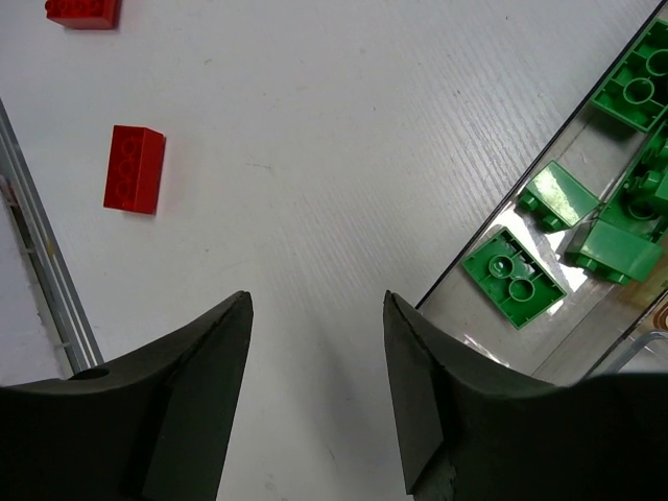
Suppose the green lego seen at (502, 266) got nudged directly toward the red neighbour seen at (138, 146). Would it move to the right or left in the image?
Left.
If the gripper were lined up over the red neighbour but meant to reach the green lego seen at (502, 266), which way should it shift in the image, right or left?
Right.
If this photo were flipped upside down, would the red neighbour appear above the green lego seen at (502, 266)?
No.
If detections are sorted by top-left-origin y in descending order, which comes first, the green lego seen at (502, 266) or the red neighbour?
The green lego.
